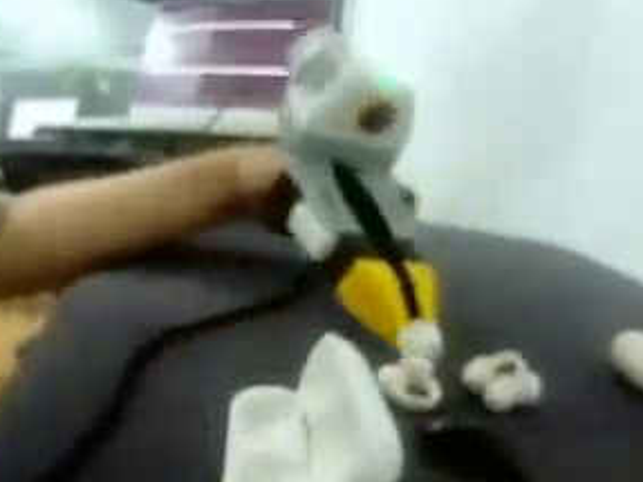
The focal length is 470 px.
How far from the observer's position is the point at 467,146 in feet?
3.694

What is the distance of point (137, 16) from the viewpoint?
2127 mm

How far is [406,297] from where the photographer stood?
256 millimetres

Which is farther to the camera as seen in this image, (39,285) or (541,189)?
(541,189)

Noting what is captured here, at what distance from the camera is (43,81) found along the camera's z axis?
2.045m

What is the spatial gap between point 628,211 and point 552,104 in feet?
0.918

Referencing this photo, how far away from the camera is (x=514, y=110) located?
3.077 feet

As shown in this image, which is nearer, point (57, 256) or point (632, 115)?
point (57, 256)

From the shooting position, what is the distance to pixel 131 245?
32.7cm

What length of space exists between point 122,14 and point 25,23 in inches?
21.36

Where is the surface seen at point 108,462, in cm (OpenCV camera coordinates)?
(-6.6, 6.9, 12.7)

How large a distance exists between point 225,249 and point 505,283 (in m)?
0.266

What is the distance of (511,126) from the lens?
948 millimetres

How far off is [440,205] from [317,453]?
121.2cm

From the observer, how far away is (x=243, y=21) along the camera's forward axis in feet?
2.440

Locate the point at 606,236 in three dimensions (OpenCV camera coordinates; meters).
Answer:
(0.474, -0.019, 0.690)

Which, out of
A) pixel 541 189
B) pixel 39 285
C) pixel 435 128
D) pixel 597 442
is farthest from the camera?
pixel 435 128

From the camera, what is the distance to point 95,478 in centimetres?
11.8

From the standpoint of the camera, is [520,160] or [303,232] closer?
[303,232]

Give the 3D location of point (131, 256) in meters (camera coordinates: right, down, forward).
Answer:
(-0.142, 0.010, 0.336)

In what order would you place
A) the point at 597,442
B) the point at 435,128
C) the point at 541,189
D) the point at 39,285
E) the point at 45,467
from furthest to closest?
the point at 435,128 > the point at 541,189 > the point at 39,285 > the point at 597,442 > the point at 45,467

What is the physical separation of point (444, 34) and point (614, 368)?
1.153 metres

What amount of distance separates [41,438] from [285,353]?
0.124 meters
